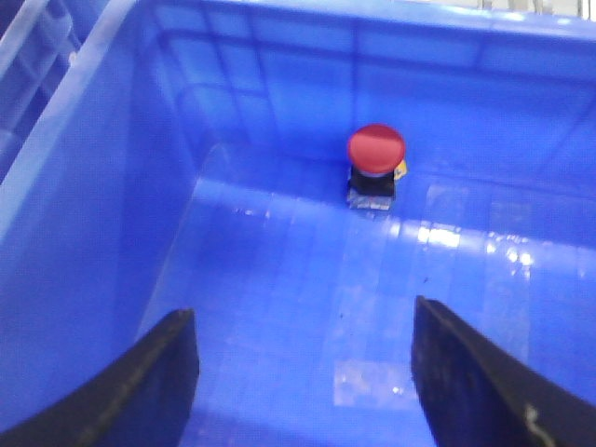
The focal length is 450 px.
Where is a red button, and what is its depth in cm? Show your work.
Pixel: (377, 146)
Opposite edges: (348, 149), (404, 149)
Apparent size = 404 − 348 = 56 px
Real size ≈ 3.6 cm
Depth = focal length × real size ÷ apparent size = 450 × 3.6 ÷ 56 = 28.9 cm
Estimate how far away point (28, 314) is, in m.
0.229
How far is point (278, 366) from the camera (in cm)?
32.3
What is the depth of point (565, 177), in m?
0.330
